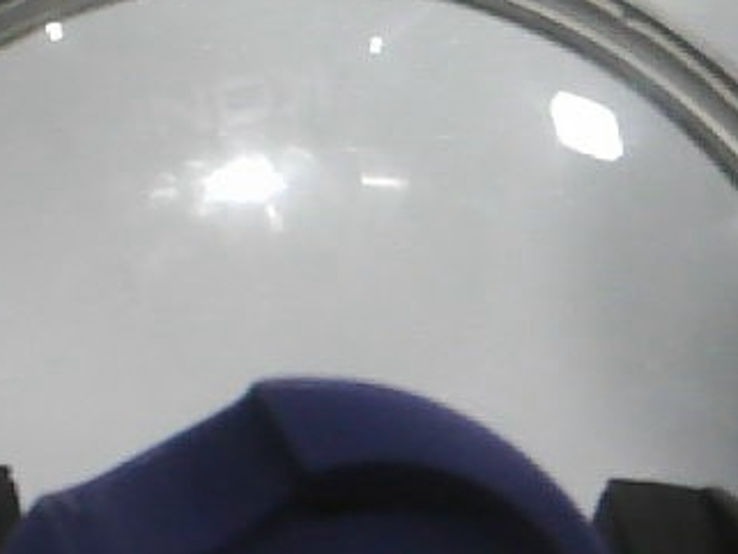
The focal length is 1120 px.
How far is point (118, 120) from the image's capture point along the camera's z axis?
0.273 meters

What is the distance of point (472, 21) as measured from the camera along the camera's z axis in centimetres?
27.9

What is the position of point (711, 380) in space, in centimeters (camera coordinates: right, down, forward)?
(8.3, 2.5, 28.0)

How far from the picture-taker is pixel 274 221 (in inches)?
11.03

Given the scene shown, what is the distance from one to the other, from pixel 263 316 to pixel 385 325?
3.1cm

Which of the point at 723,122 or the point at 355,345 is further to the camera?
the point at 355,345

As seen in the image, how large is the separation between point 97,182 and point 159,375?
0.051 meters

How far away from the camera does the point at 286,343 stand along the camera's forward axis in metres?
0.282

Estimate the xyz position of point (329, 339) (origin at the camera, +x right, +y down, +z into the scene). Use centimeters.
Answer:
(-1.0, 1.6, 28.1)

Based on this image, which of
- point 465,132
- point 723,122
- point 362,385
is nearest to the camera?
point 723,122

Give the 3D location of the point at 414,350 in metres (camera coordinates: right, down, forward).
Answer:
(0.011, 0.018, 0.280)

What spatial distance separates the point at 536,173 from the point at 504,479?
203 millimetres

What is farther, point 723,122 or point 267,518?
point 723,122

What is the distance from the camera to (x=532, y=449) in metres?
0.280

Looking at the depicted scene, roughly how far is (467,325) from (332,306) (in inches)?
1.33

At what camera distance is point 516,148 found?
28.0cm

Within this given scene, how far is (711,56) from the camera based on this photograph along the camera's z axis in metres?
0.171

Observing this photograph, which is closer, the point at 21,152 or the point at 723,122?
the point at 723,122

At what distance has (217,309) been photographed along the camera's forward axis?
28.2cm

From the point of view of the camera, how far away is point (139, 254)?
0.907ft

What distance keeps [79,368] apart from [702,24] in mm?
174

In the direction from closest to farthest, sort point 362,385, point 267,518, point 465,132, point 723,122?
point 267,518 < point 723,122 < point 362,385 < point 465,132
